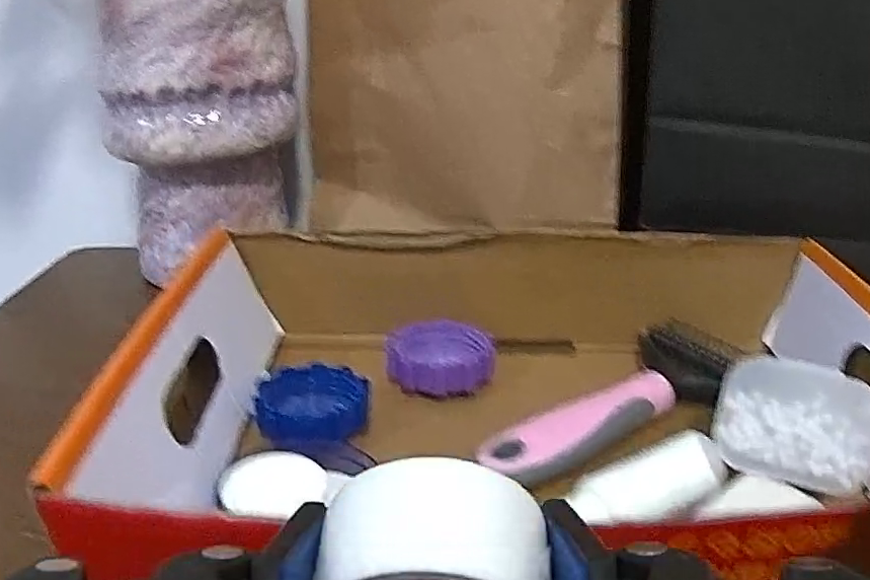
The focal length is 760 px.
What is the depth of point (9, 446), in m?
0.332
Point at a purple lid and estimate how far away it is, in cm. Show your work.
Location: (443, 357)
Edges: (386, 358), (494, 358)
Size in pixels = 494 - 386 = 108 px
Real size ~ 5.4 cm
Distance = focal length * real size / size in pixels = 760 * 5.4 / 108 = 38.0 cm
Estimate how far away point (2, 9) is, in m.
0.527
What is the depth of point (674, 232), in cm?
43.4
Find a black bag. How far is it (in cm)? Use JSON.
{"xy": [825, 18], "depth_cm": 37.2}
